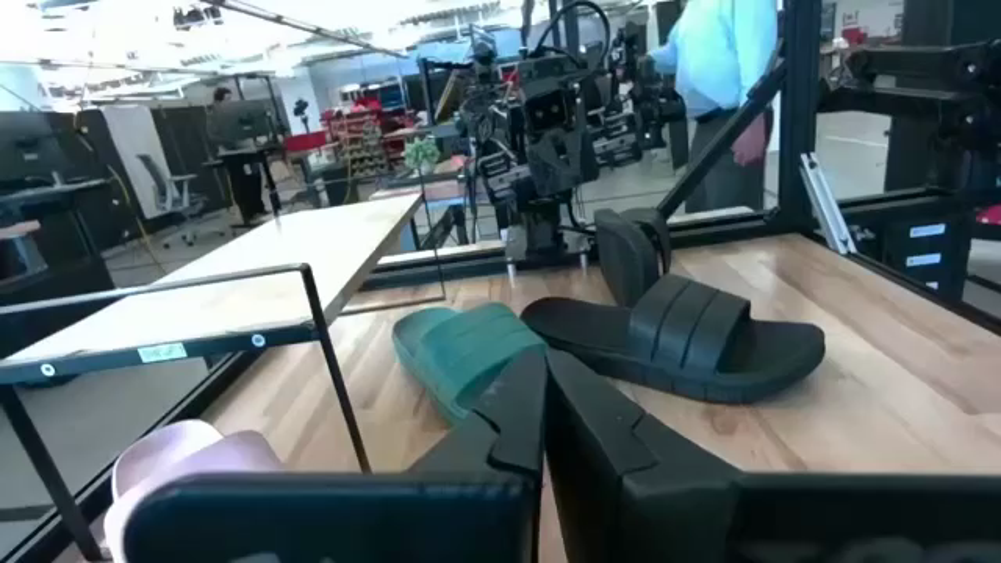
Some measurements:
**If I put my fingers on the left side of the teal slide near column 457, row 346, from the camera's view, are they between the teal slide near column 457, row 346 and the black slide near column 682, row 344?**
No

**Which is nearer the left edge of the frame, the black slide near column 682, row 344 or the teal slide near column 457, row 346?**
The teal slide

